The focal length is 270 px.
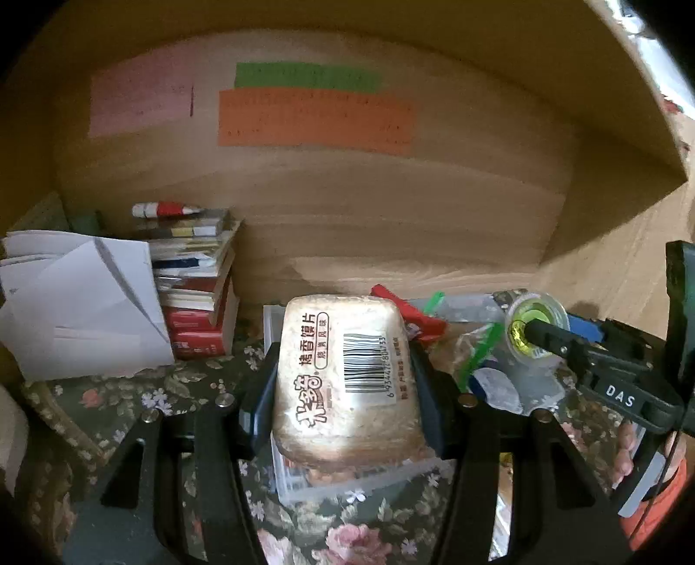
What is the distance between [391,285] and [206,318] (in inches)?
9.82

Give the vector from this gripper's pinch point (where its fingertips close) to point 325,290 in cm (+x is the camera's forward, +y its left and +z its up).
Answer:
(23.0, 3.0, 2.2)

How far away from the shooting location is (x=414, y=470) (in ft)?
0.597

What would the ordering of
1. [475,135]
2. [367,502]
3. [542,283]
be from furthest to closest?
[542,283] → [475,135] → [367,502]

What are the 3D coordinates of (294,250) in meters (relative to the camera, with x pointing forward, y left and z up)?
(0.316, 0.064, 0.037)

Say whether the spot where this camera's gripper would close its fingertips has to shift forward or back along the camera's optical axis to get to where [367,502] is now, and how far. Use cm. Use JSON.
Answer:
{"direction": "forward", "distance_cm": 2.8}

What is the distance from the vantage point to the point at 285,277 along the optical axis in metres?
0.336

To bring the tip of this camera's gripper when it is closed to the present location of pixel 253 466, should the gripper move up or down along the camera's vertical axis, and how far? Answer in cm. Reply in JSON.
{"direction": "down", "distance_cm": 11.8}

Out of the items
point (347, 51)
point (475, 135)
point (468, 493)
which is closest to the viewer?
point (468, 493)

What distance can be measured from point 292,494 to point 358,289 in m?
0.285

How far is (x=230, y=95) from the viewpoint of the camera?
19.7 centimetres

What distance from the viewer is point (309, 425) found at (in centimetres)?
7.9

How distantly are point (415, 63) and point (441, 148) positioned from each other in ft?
0.347

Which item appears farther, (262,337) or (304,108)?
(262,337)

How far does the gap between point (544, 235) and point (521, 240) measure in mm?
60

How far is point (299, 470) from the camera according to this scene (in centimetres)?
12.6

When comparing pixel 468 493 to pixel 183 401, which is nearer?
pixel 468 493

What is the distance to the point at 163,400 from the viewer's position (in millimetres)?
169

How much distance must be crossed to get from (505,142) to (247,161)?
12.44 inches

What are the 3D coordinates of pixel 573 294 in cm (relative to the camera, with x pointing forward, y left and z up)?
(33.3, -38.2, -2.3)

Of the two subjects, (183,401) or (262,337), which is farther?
(262,337)

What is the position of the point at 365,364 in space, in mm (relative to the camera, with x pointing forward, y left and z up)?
(99, -7, -32)

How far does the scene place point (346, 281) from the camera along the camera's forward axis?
359mm

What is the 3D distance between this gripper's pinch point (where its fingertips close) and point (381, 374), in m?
0.037

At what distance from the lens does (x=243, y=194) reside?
0.262 m

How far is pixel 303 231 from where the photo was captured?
304 millimetres

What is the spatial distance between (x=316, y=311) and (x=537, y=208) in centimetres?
41.0
